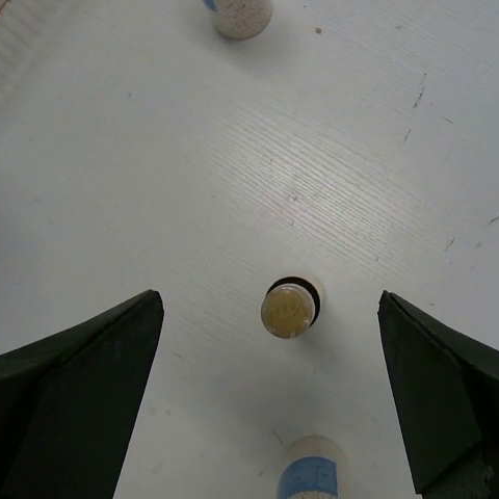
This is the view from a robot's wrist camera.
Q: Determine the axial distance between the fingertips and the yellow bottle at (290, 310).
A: 3.2 centimetres
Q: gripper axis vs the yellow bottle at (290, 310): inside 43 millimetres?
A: no
